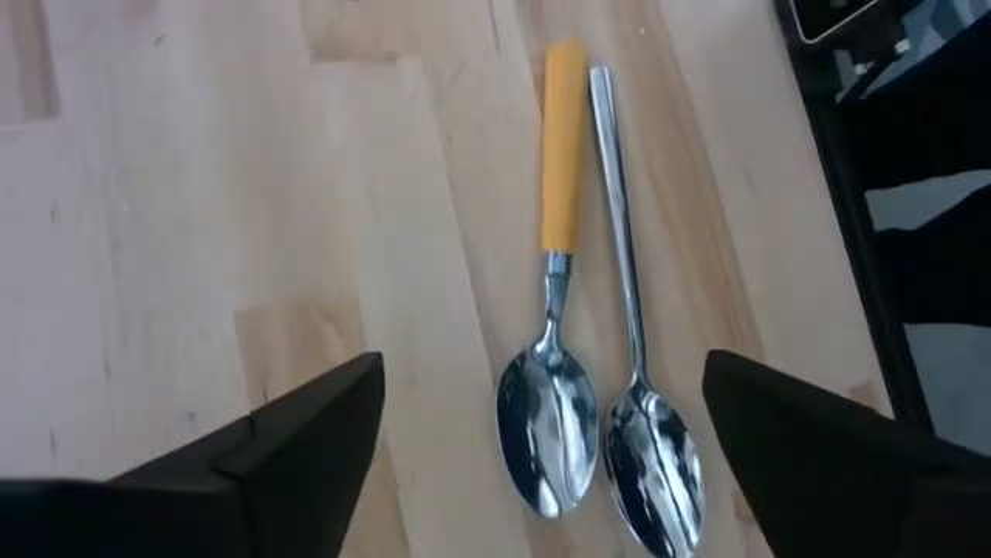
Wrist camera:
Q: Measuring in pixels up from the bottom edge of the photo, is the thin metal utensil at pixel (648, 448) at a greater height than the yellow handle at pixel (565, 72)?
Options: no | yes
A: no
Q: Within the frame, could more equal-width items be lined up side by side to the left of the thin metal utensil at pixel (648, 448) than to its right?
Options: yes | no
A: yes
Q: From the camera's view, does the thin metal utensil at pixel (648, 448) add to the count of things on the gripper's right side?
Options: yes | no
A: yes
